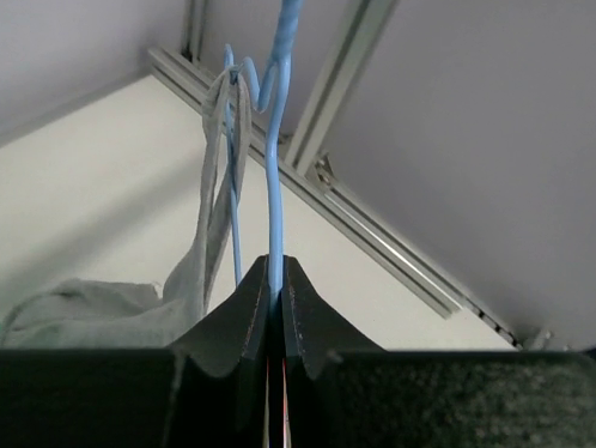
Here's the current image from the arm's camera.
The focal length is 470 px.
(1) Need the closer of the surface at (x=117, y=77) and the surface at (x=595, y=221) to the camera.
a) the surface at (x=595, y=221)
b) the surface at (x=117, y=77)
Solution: a)
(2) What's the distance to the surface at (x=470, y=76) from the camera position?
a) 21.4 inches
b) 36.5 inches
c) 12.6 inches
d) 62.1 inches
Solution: a)
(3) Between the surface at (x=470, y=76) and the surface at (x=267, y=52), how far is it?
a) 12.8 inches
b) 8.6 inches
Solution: a)
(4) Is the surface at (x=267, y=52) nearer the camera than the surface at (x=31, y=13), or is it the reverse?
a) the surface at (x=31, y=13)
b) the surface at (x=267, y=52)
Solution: a)
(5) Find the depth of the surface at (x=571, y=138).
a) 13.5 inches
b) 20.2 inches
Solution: b)
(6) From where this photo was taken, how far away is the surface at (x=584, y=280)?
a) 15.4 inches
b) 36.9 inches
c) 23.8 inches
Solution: c)
